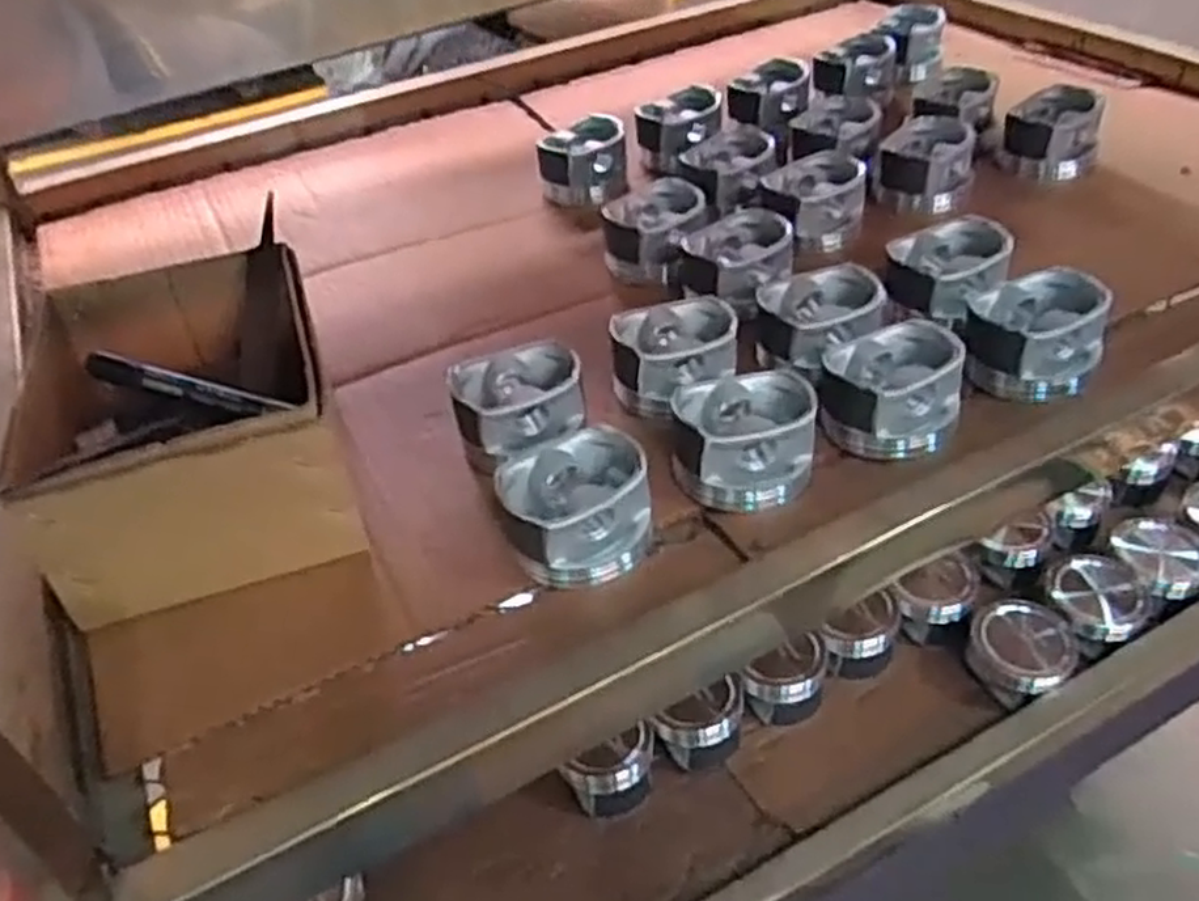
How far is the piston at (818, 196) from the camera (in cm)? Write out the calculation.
Opposite edges: (755, 197), (866, 197)
Real size ~ 8.3 cm
Size in the image = 866 - 755 = 111 px
Focal length ~ 960 px
Distance = focal length * real size / size in the image = 960 * 8.3 / 111 = 71.8 cm
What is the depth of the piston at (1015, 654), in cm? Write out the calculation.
Opposite edges: (964, 653), (1080, 653)
Real size ~ 9.1 cm
Size in the image = 1080 - 964 = 116 px
Distance = focal length * real size / size in the image = 960 * 9.1 / 116 = 75.3 cm
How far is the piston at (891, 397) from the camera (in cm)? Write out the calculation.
Opposite edges: (818, 388), (962, 388)
Real size ~ 8.2 cm
Size in the image = 962 - 818 = 144 px
Distance = focal length * real size / size in the image = 960 * 8.2 / 144 = 54.7 cm
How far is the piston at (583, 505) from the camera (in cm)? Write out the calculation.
Opposite edges: (584, 427), (583, 585)
Real size ~ 8.1 cm
Size in the image = sqrt((584 - 583)**2 + (585 - 427)**2) = 158 px
Distance = focal length * real size / size in the image = 960 * 8.1 / 158 = 49.2 cm
